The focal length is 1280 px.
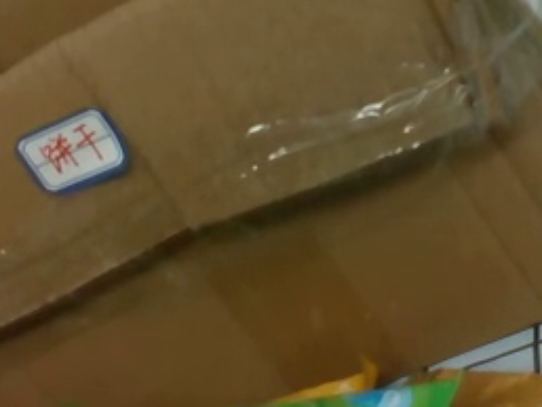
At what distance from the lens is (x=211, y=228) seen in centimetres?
46.3

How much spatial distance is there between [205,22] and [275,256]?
10.2cm

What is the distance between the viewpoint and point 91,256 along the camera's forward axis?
46.9 cm

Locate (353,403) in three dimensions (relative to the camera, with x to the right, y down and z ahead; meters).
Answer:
(0.025, 0.061, 0.387)

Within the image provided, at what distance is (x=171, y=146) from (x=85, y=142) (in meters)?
0.029

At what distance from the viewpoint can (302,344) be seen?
0.495 m

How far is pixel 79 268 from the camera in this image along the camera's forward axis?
47.4cm

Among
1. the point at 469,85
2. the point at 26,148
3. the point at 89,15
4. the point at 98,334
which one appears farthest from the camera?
the point at 89,15

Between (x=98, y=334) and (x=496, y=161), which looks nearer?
(x=496, y=161)

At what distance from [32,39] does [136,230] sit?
0.185m

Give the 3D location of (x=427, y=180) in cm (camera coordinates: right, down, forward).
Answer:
(5.4, -0.8, 44.2)

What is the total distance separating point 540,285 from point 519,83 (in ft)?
0.296

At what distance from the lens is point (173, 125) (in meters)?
0.428

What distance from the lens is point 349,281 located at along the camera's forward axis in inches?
18.65

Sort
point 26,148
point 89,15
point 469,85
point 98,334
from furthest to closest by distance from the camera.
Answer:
1. point 89,15
2. point 98,334
3. point 26,148
4. point 469,85

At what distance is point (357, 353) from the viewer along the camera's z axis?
49.6 centimetres

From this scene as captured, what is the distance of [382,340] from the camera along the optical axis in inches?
19.32

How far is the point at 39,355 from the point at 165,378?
5.0 cm

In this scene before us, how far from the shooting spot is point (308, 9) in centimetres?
39.8

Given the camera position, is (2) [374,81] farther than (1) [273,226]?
No

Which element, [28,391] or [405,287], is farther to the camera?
[28,391]

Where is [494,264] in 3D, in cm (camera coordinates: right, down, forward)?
(8.2, 2.2, 46.4)

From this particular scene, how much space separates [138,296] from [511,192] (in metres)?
0.146
